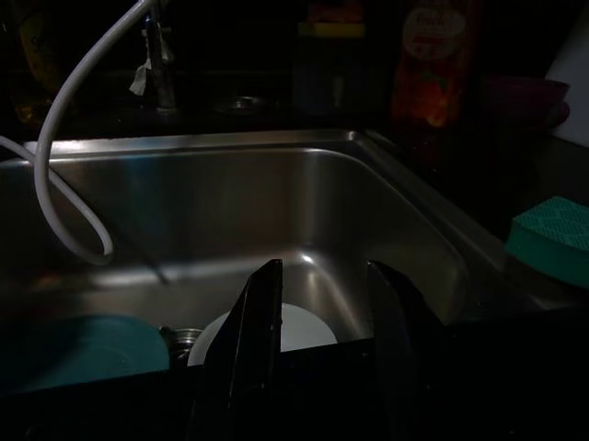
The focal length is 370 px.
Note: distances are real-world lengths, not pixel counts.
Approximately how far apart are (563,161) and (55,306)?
25.43 inches

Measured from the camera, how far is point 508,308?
9.86 inches

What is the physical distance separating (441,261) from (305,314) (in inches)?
6.98

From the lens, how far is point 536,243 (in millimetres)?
221

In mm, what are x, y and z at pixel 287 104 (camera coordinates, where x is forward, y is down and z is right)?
(570, -168, -9)

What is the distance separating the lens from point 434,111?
0.478 m

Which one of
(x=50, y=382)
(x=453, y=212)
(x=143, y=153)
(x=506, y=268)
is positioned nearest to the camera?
(x=506, y=268)

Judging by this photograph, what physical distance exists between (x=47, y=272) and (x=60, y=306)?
2.13 inches

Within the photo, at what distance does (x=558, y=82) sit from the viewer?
45.9 cm

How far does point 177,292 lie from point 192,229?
0.091 meters

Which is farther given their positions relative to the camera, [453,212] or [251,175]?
[251,175]

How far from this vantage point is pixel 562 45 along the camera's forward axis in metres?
0.484

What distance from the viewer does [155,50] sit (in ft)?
1.481

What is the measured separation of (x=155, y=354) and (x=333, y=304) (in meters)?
0.224

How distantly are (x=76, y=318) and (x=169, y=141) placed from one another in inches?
9.93

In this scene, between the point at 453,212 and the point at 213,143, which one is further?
the point at 213,143

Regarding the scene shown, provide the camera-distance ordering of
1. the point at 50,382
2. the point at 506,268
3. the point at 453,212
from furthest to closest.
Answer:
the point at 50,382
the point at 453,212
the point at 506,268

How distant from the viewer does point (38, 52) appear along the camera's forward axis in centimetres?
43.9

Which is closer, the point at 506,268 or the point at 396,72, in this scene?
the point at 506,268

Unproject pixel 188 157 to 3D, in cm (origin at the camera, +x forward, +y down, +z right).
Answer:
(48.9, -7.4, -13.9)

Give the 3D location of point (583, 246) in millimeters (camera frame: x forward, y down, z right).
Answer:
(207, 19, 163)

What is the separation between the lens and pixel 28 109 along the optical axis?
44.7 centimetres

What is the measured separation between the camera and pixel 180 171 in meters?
0.494
